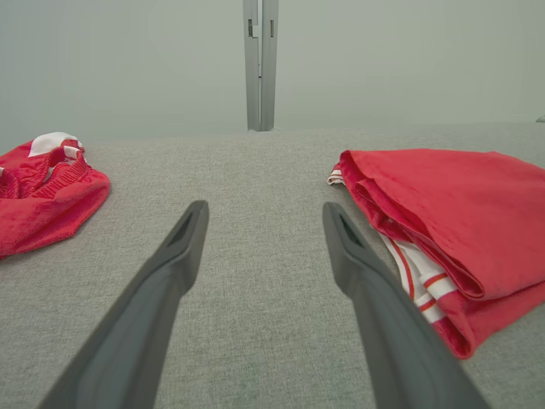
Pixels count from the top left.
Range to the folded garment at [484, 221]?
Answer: 21.2 cm
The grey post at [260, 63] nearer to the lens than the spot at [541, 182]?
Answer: no
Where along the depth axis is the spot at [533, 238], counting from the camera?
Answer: 21.3 cm
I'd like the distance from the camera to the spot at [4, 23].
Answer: 50.1 cm
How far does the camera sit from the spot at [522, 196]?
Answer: 23.6 cm
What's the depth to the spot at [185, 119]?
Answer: 70.6 cm
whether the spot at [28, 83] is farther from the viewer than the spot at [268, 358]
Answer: yes
